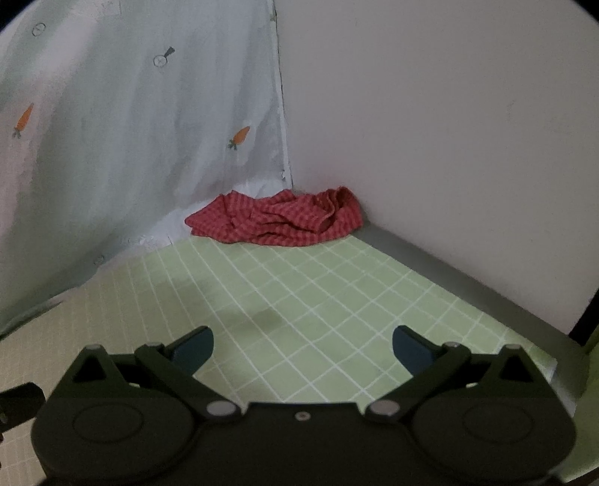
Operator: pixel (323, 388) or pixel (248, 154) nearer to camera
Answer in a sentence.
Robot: Of pixel (323, 388) and pixel (248, 154), the lower depth value goes to pixel (323, 388).
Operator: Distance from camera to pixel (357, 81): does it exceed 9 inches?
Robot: yes
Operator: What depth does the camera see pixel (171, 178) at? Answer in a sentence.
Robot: The camera depth at pixel (171, 178) is 22 inches.
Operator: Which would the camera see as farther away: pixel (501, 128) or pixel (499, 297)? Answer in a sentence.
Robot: Of pixel (501, 128) and pixel (499, 297), the more remote from the camera is pixel (499, 297).
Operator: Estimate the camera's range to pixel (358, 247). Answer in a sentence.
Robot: Pixel (358, 247) is at a depth of 19 inches.
